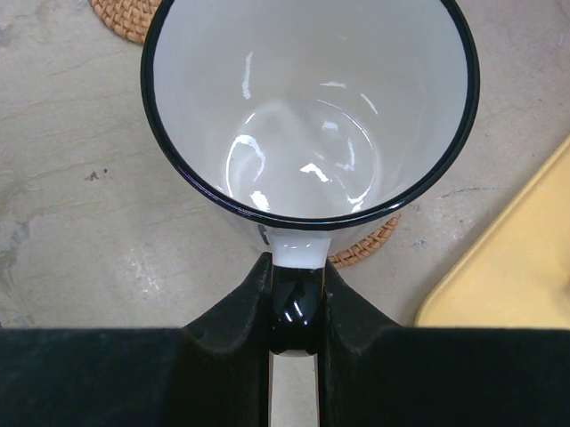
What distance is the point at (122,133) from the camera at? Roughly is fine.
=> It's 9 inches away.
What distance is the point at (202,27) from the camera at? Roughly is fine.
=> It's 5 inches away.
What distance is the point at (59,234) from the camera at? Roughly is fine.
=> It's 9 inches away.
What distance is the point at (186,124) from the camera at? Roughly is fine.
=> It's 5 inches away.
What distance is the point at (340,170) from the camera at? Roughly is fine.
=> It's 6 inches away.
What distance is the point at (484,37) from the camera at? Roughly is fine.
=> It's 9 inches away.
